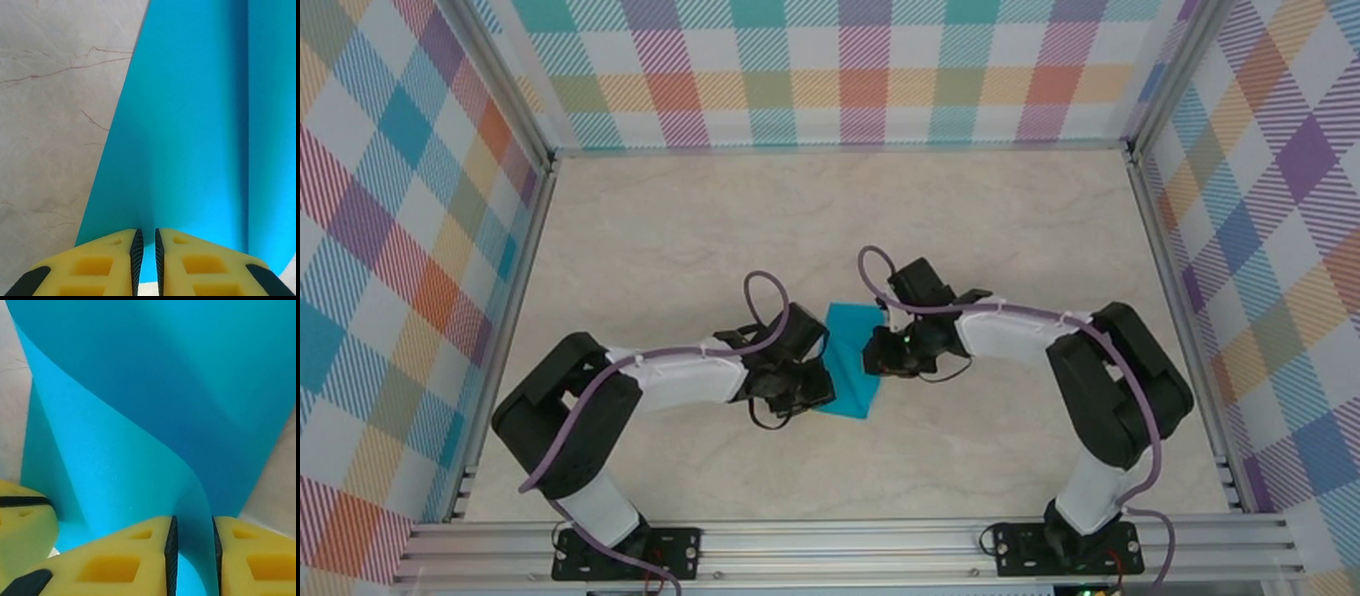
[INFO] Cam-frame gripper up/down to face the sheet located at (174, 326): Up
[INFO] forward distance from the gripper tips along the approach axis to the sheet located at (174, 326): 2.6cm
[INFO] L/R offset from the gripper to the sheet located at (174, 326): 0.5cm to the left
